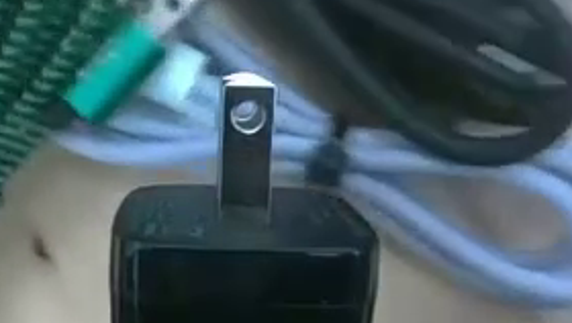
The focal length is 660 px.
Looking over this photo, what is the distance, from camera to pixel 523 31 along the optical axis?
113mm

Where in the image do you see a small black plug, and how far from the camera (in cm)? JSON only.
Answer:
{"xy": [242, 313], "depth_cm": 7.7}

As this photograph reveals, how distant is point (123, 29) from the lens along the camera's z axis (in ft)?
0.337

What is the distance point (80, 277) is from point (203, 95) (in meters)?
0.047

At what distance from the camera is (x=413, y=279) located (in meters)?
0.133

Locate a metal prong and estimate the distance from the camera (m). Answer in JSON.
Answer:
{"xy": [248, 131], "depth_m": 0.084}

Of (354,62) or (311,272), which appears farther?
(354,62)

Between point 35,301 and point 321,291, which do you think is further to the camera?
point 35,301

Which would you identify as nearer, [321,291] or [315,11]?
[321,291]

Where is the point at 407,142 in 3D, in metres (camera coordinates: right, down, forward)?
(0.019, -0.003, 0.115)

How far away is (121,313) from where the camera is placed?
0.253ft

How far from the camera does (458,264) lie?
0.121 m

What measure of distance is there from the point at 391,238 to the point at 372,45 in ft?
0.125

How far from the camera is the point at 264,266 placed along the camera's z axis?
77mm

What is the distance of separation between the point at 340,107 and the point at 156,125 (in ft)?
0.106

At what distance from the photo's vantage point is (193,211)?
8.6cm

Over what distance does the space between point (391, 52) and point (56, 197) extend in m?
0.068

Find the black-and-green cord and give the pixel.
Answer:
[15, 137]

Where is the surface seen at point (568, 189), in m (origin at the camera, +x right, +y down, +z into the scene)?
(0.043, 0.005, 0.113)

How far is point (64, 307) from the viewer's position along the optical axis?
0.423ft
